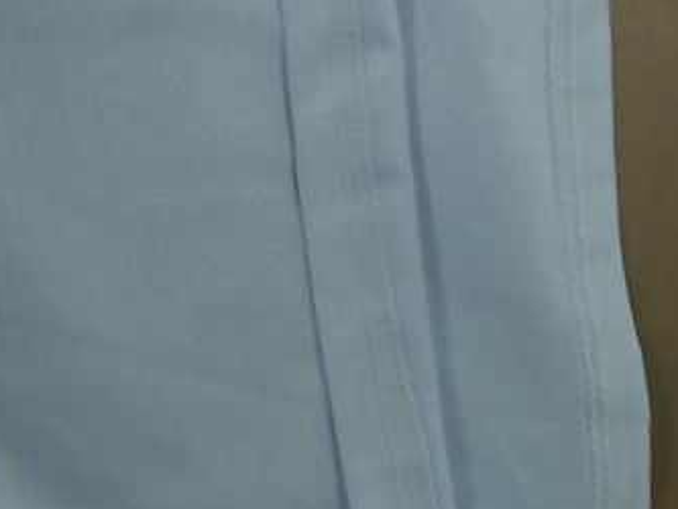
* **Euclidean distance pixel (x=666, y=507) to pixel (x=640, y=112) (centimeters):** 9.9
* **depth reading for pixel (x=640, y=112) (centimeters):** 23.7
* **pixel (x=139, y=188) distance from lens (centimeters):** 23.0
